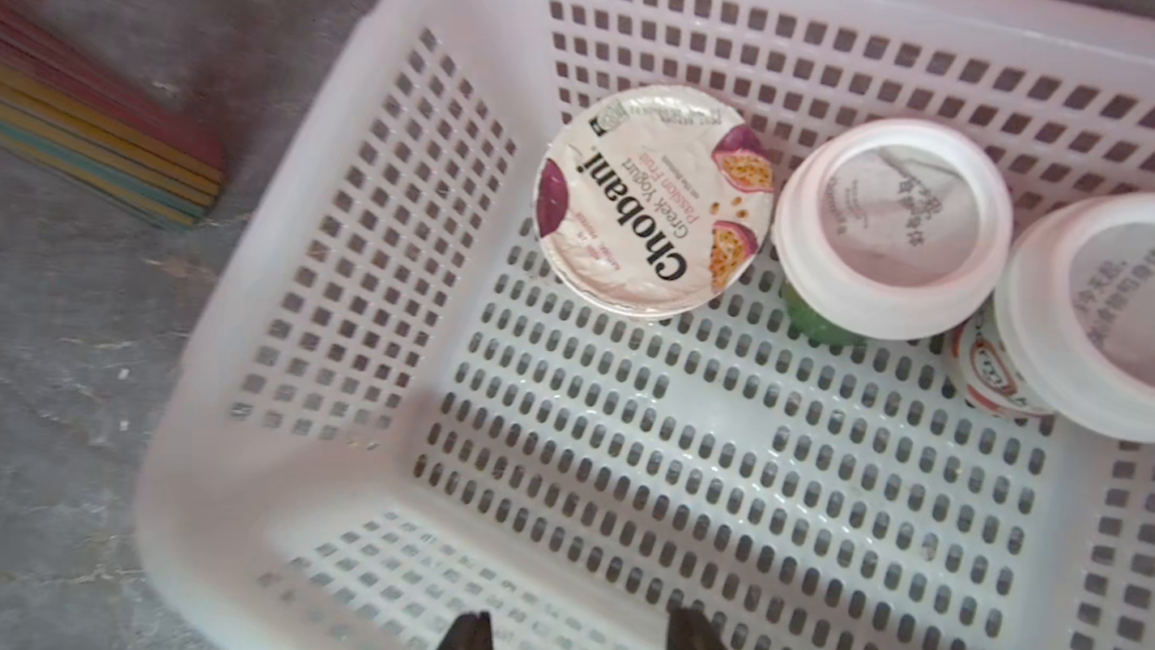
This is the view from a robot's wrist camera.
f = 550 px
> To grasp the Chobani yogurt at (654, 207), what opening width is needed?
94 millimetres
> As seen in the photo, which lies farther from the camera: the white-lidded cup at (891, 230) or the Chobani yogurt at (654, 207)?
the Chobani yogurt
